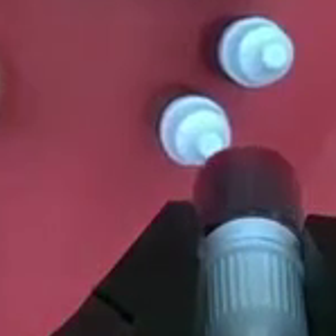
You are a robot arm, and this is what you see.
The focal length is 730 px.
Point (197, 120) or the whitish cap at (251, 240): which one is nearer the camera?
The whitish cap at (251, 240).
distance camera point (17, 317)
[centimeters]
Approx. 23.2 cm.
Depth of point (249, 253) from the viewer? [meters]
Approx. 0.090 m.
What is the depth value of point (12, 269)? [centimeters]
Approx. 22.8 cm.
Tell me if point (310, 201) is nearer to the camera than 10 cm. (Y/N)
N.
